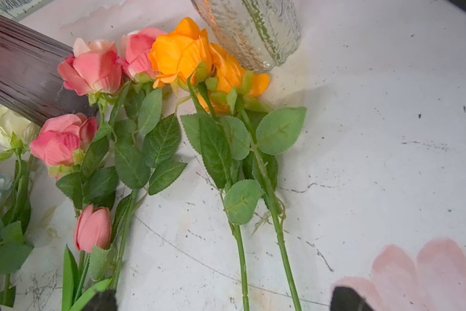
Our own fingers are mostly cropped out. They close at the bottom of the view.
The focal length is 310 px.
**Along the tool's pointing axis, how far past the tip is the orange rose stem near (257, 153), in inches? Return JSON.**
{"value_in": 6.5}

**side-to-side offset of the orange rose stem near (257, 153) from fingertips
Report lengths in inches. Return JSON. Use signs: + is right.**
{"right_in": 1.2}

